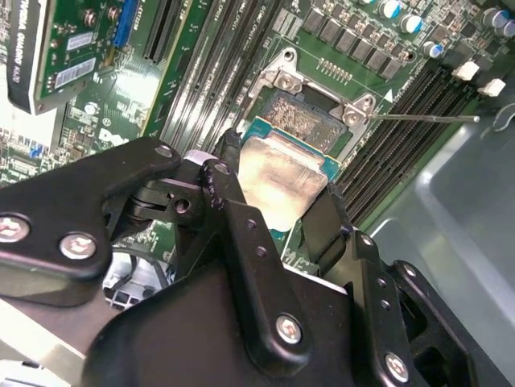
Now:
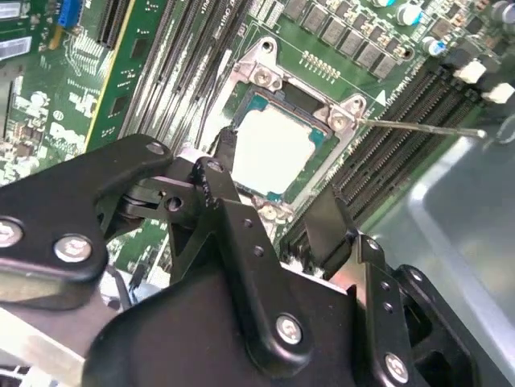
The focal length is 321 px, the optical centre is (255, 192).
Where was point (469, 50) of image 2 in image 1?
[464, 51]
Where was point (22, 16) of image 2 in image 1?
[93, 42]
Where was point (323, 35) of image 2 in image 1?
[337, 44]
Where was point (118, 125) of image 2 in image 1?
[160, 128]
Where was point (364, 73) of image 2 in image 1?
[373, 75]
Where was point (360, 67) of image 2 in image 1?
[370, 70]
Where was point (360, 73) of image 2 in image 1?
[369, 75]
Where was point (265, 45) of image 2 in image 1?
[286, 54]
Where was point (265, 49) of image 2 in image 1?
[286, 58]
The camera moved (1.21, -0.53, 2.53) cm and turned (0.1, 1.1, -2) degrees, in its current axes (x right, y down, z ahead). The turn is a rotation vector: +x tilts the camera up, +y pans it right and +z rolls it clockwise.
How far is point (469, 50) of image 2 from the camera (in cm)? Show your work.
Same point in image 1: (464, 51)
Lens distortion: small
Without the rotation = (464, 51) rotated by (-0.1, -1.1, 2) degrees = (460, 61)
Disparity in y = 61 - 50 = 11 px
Pixels from centre = 61 - 192 = -131 px
Depth = (focal length * move down - pixels from centre * move ahead) / disparity = (321 * (-0.53) - (-131) * 2.53) / 11 = (-170.13 - (-331.43)) / 11 = 161.3 / 11 = 14.7 cm
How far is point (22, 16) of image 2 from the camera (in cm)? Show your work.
Same point in image 1: (93, 42)
Lens distortion: small
Without the rotation = (93, 42) rotated by (-0.1, -1.1, 2) degrees = (91, 35)
Disparity in x = 91 - 22 = 69 px
Pixels from centre = 91 - 255 = -164 px
Depth = (focal length * move right - pixels from centre * move ahead) / disparity = (321 * 1.21 - (-164) * 2.53) / 69 = (388.41 - (-414.92)) / 69 = 803.33 / 69 = 11.6 cm
